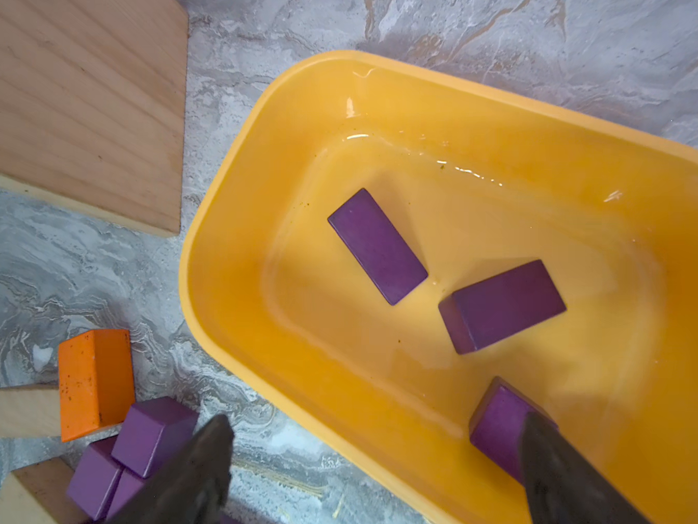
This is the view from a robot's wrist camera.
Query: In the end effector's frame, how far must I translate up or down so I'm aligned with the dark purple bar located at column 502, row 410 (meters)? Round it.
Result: The gripper's vertical error to the dark purple bar located at column 502, row 410, expressed in its own frame, is 0.05 m down.
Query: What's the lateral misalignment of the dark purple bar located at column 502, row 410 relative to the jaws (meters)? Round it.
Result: The TCP must translate sideways to align with the dark purple bar located at column 502, row 410, by 0.06 m right.
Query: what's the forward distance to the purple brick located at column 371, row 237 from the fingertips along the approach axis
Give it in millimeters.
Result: For the fingertips to be even with the purple brick located at column 371, row 237, the arm must advance 125 mm.
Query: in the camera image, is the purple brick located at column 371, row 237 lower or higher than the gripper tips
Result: The purple brick located at column 371, row 237 is higher in the camera image.
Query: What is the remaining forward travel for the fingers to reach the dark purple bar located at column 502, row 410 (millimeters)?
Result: For the fingertips to be even with the dark purple bar located at column 502, row 410, the arm must advance 50 mm.
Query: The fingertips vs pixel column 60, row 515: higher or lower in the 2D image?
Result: The fingertips are higher in the 2D image.
